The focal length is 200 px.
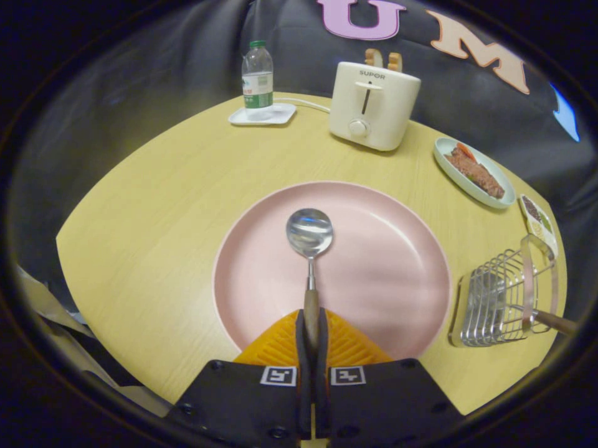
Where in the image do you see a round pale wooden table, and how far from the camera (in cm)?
[161,205], 24.3 cm

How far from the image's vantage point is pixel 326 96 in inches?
22.86

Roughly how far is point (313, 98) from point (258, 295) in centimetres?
61.8

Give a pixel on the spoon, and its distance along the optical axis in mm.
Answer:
[309, 249], 183 mm

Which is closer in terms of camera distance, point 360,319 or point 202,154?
point 360,319

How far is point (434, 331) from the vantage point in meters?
0.12

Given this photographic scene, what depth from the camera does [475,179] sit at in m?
0.23

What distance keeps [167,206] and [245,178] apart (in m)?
0.12

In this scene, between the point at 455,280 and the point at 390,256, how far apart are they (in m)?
0.09

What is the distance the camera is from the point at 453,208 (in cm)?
23.2

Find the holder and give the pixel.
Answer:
(494, 302)

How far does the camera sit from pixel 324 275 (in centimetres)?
17.4

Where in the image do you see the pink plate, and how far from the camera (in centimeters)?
(385,261), 17.8 centimeters

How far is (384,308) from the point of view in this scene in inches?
5.96

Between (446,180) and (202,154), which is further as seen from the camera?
(202,154)

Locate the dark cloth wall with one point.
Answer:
(161, 68)

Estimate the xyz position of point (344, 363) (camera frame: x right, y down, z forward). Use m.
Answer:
(0.019, 0.074, 0.072)

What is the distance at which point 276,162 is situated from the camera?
0.928ft

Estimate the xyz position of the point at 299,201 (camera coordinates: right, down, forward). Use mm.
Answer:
(0, -28, 214)

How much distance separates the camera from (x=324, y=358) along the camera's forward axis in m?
0.08

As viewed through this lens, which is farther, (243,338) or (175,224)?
(175,224)

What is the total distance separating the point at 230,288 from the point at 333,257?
98 millimetres
